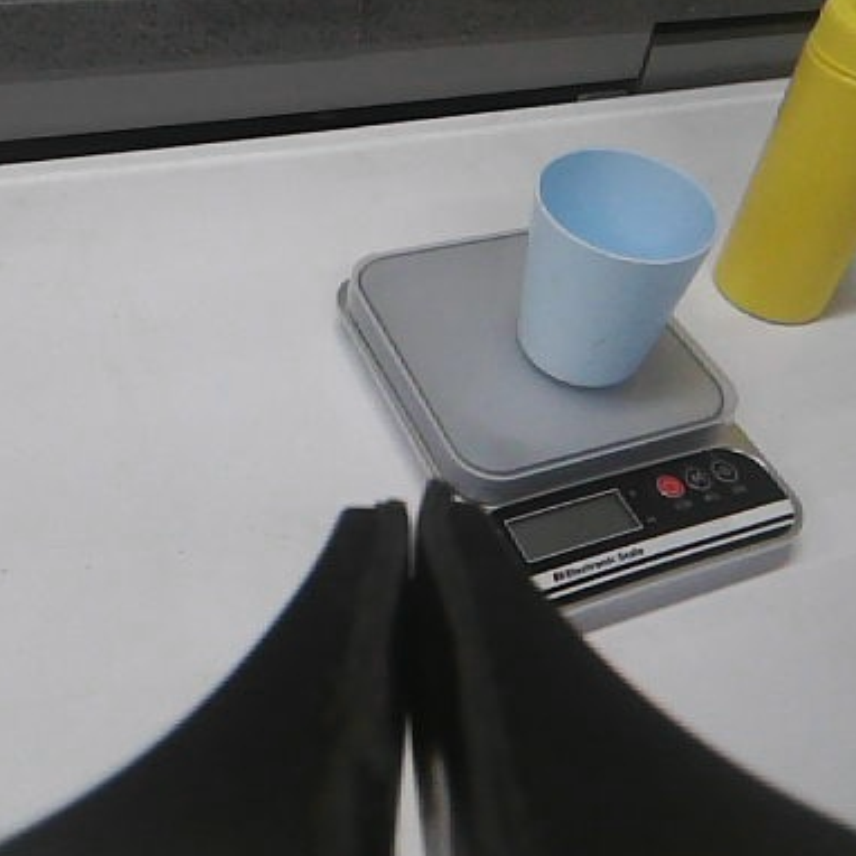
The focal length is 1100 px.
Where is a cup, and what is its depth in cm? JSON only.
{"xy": [624, 227], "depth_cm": 47.9}
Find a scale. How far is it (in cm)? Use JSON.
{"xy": [635, 500], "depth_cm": 45.7}
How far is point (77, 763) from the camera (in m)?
0.368
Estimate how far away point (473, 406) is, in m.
0.466
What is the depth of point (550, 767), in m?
0.069
